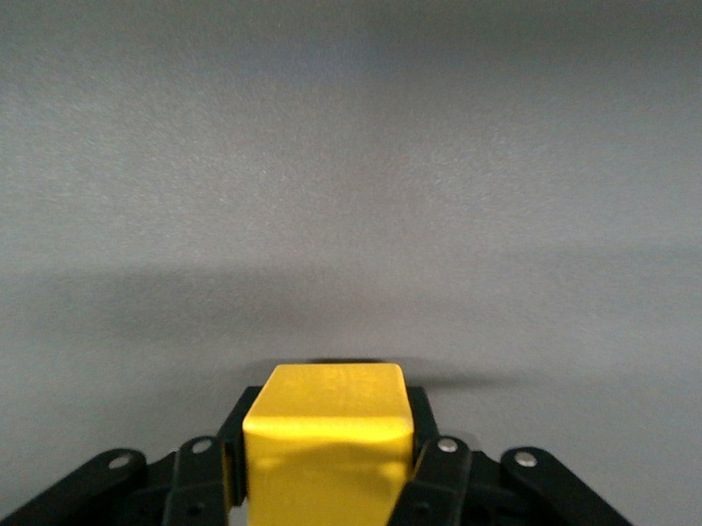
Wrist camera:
Depth to the point at (x=360, y=218), please. Give it in inches. Roughly is fine. Just the number. Answer: 7
Estimate the distance between the camera and the yellow block seen at (x=328, y=437). Give it in inches. Roughly is fine. Just the number. Answer: 4
In the actual world, the point at (x=597, y=460) is how far from the yellow block seen at (x=328, y=437) (inches)? Roughly is fine. Just the number. Answer: 6
So how far away from us is the point at (x=338, y=343) in this picture (inches)? Roughly is fine. Just the number. Answer: 7
Depth to the point at (x=248, y=340), please. Give it in inches. Roughly is fine. Just the number. Answer: 7
From the viewpoint of this shot, is the point at (x=597, y=460) under 3 inches away? Yes or no? Answer: no
